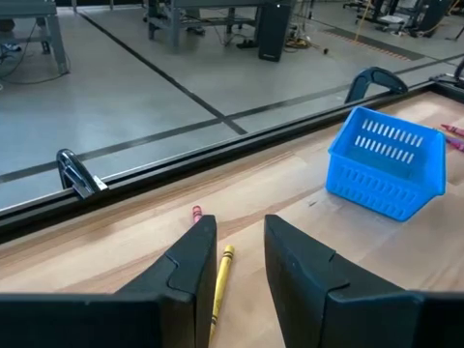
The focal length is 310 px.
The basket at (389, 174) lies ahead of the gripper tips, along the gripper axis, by 0.196m.
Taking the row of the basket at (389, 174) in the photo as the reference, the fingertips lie below it.
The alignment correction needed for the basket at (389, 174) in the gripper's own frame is 0.163m to the right and 0.048m down.
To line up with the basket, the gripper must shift right.
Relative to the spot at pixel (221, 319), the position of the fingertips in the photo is higher.
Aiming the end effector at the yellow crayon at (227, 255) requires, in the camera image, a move down.
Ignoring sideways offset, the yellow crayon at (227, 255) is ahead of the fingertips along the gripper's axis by 0.140m.
